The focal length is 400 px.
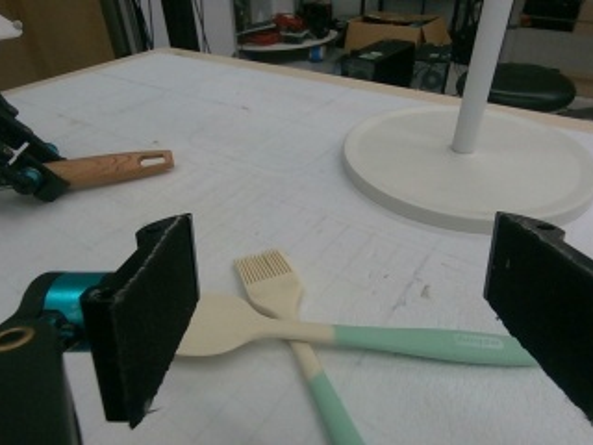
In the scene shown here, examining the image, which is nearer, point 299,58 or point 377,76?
point 377,76

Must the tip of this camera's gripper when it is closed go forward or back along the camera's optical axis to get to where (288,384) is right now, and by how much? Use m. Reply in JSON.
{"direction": "forward", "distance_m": 0.078}

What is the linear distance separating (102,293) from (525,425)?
18.3cm

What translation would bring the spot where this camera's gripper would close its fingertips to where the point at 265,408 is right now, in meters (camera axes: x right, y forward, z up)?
(-0.024, 0.069, -0.078)

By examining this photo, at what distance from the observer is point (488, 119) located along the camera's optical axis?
0.40 metres

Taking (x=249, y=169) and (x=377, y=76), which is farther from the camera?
(x=377, y=76)

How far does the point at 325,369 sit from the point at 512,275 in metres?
0.12

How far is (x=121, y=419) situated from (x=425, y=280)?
0.20 meters

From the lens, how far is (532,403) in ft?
0.58

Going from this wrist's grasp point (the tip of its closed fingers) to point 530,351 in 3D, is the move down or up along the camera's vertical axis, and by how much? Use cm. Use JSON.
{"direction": "down", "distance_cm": 2.2}

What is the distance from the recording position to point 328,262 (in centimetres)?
25.8

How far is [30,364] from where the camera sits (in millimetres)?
54

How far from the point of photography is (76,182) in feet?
1.07

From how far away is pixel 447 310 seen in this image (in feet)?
0.73

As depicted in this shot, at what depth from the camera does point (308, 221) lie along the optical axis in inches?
11.51

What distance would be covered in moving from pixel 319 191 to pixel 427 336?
0.15m

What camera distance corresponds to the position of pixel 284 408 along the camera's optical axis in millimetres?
181

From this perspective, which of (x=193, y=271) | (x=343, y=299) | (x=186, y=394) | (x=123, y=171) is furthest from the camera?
(x=123, y=171)

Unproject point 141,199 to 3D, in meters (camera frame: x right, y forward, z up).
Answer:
(-0.124, 0.324, 0.019)

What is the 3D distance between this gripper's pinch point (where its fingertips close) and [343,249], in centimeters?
15.7

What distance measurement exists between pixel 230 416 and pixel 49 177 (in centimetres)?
24.1

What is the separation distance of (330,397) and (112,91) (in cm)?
51.9

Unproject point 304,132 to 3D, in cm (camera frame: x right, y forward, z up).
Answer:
(0.9, 41.8, 9.3)

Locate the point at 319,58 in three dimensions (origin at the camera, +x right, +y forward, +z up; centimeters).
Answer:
(17.0, 294.0, 120.3)

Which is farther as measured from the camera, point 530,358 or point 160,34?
point 160,34

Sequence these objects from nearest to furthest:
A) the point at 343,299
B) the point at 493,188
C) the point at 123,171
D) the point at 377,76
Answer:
the point at 343,299 → the point at 493,188 → the point at 123,171 → the point at 377,76

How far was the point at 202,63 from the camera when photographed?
0.64m
